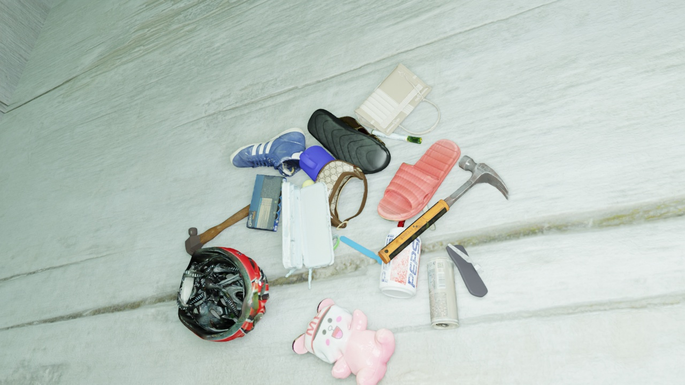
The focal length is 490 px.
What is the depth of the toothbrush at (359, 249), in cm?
113.8
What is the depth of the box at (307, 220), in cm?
116.2
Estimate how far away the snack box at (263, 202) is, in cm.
131.8
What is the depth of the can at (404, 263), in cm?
104.1
